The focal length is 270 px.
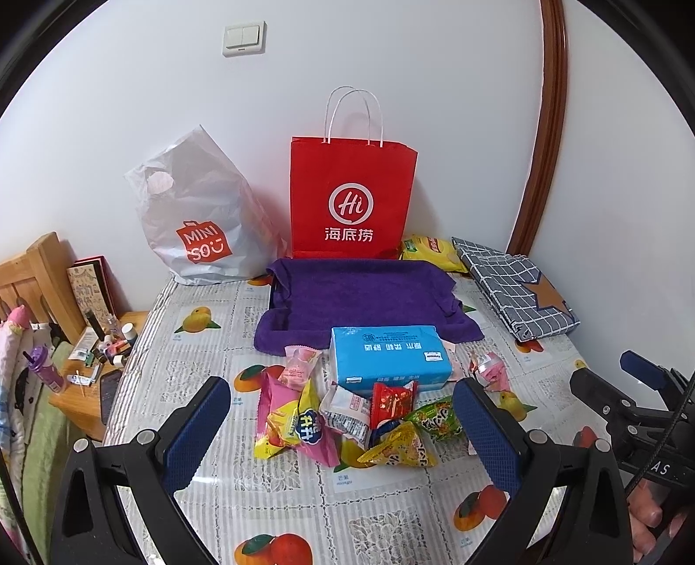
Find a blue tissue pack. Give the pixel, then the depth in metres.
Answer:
(388, 355), 0.330 metres

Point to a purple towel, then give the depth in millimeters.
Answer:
(364, 296), 517 millimeters

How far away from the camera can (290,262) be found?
1.765 feet

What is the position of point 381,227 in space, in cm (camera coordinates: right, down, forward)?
(6.7, -11.0, 53.0)

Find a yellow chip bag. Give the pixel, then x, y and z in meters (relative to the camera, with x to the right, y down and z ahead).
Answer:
(428, 252), at (0.189, -0.071, 0.613)

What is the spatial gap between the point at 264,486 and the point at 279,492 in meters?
0.018

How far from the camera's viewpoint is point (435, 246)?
0.637m

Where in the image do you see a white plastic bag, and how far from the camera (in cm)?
(202, 226), 42.0 cm

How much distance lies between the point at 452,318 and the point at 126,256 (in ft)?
2.714

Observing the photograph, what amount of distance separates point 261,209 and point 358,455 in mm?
459

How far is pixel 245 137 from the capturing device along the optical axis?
0.490m

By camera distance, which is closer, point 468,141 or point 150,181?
point 150,181

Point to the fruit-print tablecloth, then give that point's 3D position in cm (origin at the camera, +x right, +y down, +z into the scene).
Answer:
[268, 516], at (-8.3, 24.5, 19.5)

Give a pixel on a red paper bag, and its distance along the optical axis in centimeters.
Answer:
(351, 200), 49.3 centimeters

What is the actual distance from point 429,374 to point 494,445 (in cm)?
27.0

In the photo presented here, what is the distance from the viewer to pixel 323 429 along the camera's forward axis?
258mm

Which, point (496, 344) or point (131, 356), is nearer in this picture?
point (131, 356)

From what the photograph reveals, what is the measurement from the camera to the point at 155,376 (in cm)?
31.5

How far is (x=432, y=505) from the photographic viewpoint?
21.6cm

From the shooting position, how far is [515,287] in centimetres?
58.0

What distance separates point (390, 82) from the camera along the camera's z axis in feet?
1.541

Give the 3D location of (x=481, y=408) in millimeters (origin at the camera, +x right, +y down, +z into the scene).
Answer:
(48, 44, 80)

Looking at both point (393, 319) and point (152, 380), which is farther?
point (393, 319)
